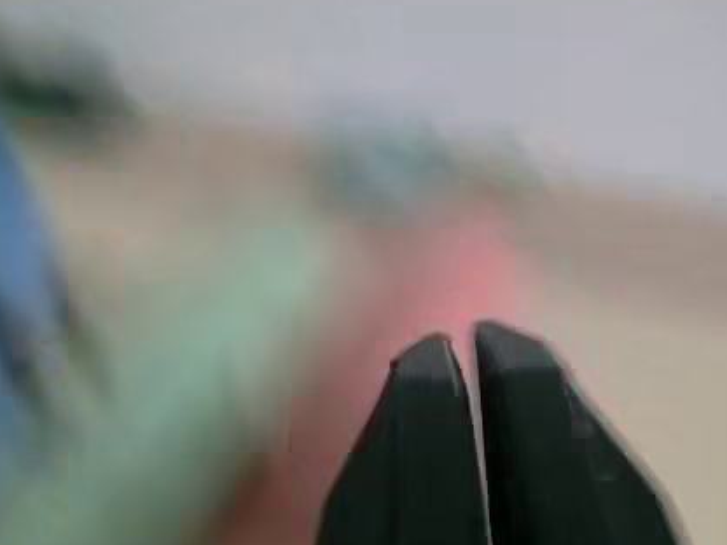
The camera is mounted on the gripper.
how far between the point at <558, 388> and the point at <584, 441>
(in centimeters) Digits only.
Answer:
0.7
What's the distance to the point at <584, 441> from the camera position? (in centimeters) Digits only.
Answer:
6.6
Please estimate how far the point at <579, 418> lies from the point at <430, 351>. (in centimeters) Digits only.
Answer:
2.1
The point at <430, 351> or the point at <535, 482>, farther from camera?
Answer:
point at <430, 351>
Is the point at <558, 388> more distant from the camera than 3cm?
Answer:
yes
I'd like the distance from the camera to the point at <500, 388>. (in centimeters) Digits only.
Answer:
7.3
So how far away from us is the point at <579, 418> in this picture? (in centimeters) Digits only.
Answer:
6.9
